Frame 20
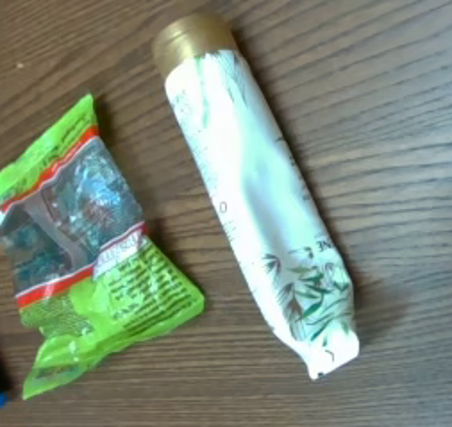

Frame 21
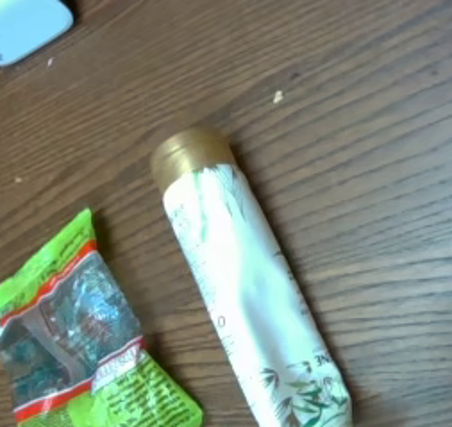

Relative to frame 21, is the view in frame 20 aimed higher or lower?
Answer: lower
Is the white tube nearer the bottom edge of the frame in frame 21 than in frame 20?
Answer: yes
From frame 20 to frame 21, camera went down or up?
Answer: up
